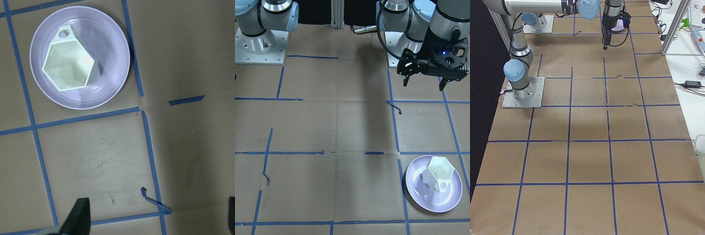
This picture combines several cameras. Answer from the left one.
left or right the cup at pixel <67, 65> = left
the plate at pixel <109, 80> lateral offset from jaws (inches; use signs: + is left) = 3.2
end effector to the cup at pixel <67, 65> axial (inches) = 11.8
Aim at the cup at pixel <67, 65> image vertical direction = up
